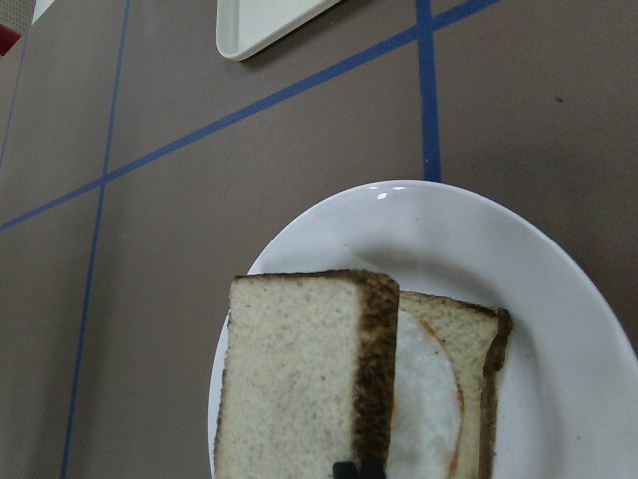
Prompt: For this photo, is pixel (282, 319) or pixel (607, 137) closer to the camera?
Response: Pixel (282, 319)

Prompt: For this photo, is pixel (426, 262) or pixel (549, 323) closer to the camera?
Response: Pixel (549, 323)

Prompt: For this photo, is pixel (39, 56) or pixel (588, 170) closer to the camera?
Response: Pixel (588, 170)

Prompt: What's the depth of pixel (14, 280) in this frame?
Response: 64.9 centimeters

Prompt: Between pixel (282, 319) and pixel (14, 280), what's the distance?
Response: 64.4 centimeters

